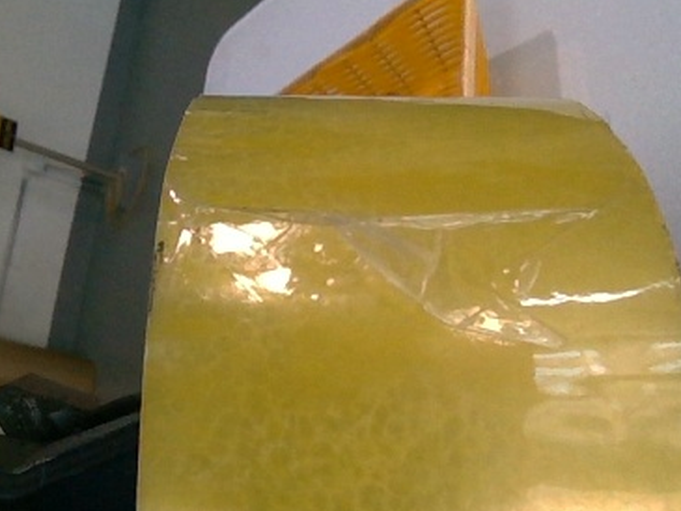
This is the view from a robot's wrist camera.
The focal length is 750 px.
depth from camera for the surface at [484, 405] The depth is 6.2 cm.
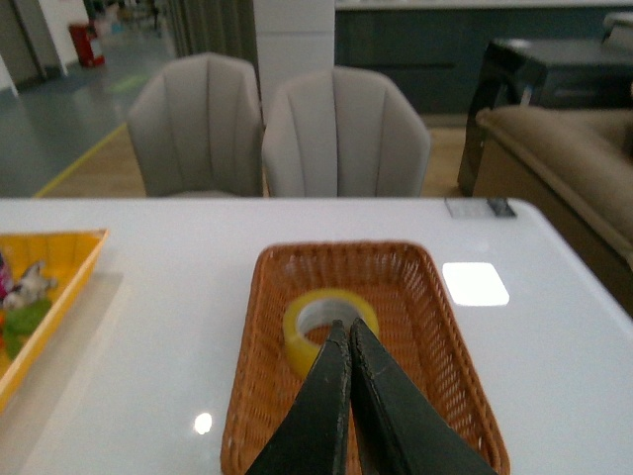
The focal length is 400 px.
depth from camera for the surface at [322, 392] The depth is 7.2 cm.
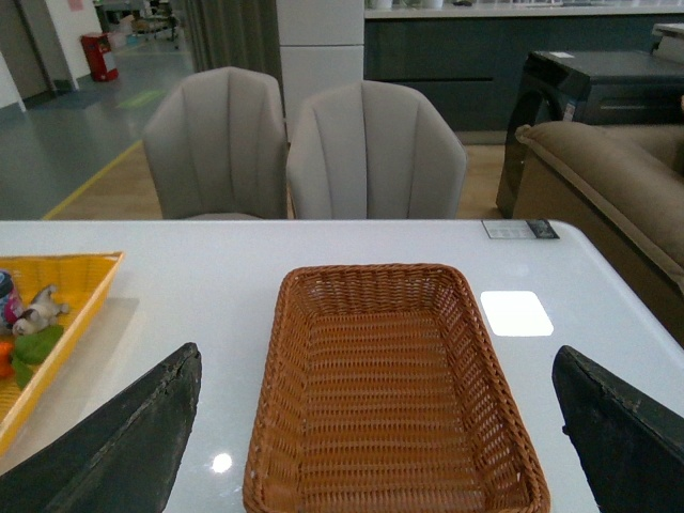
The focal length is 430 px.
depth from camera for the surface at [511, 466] The depth is 37.2 cm.
